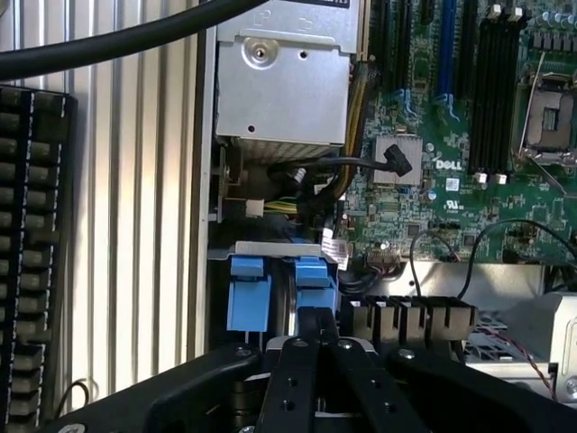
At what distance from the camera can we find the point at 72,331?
0.331 meters

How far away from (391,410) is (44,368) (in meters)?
0.342

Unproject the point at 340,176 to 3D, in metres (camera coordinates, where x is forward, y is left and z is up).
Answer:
(0.249, -0.037, 0.031)

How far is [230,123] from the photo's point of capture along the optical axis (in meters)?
0.166

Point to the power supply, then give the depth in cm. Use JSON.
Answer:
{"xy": [284, 81], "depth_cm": 16.7}

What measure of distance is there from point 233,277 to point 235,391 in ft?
0.285

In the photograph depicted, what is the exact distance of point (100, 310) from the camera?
1.091ft

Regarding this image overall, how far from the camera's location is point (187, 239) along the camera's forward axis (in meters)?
0.334

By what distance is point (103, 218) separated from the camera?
1.066 ft

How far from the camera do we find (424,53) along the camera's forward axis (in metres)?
0.325

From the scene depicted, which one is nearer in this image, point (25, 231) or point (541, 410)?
point (541, 410)

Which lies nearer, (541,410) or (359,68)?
(541,410)

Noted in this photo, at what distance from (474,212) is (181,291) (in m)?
0.295

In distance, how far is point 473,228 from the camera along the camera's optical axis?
0.346 meters

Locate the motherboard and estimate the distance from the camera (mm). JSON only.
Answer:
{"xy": [433, 136], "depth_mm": 333}

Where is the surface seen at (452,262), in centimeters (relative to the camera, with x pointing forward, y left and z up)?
(33.3, -15.5, -3.9)

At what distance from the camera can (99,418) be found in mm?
75

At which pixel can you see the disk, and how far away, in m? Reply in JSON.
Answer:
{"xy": [316, 271], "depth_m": 0.180}

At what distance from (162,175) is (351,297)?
0.200 m

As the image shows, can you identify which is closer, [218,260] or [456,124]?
[218,260]
